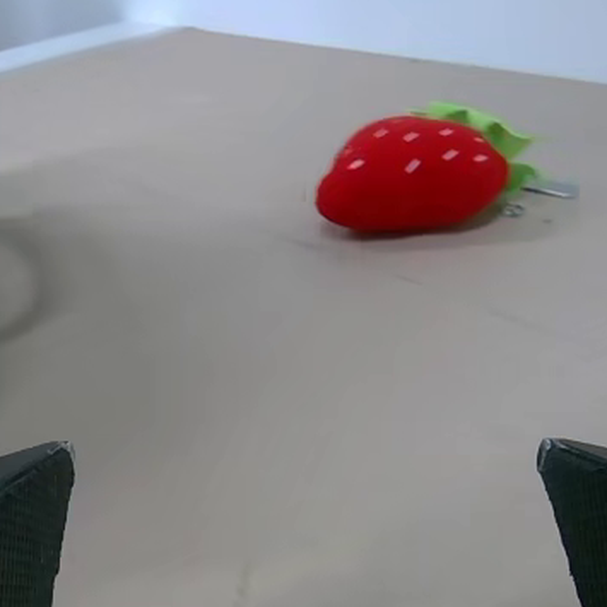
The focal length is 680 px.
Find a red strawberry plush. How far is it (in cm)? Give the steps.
Location: (409, 175)
Opposite edges: (329, 173), (508, 173)
Apparent size = 508 - 329 = 179 px
True size ≈ 9.9 cm
Depth = focal length × true size / apparent size = 680 × 9.9 / 179 = 37.6 cm
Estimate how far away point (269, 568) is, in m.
0.195
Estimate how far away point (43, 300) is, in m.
0.343
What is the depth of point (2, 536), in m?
0.074
